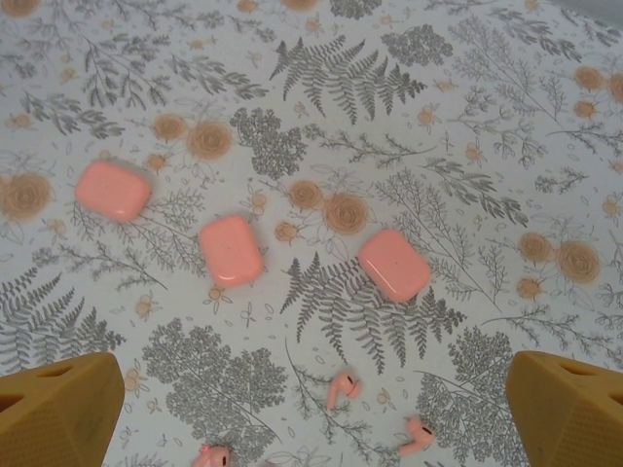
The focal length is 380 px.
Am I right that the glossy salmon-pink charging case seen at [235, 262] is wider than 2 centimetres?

Yes.

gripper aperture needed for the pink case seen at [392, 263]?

Approx. 5.8 centimetres.

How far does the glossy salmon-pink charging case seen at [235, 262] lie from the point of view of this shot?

Approx. 31.4 centimetres.

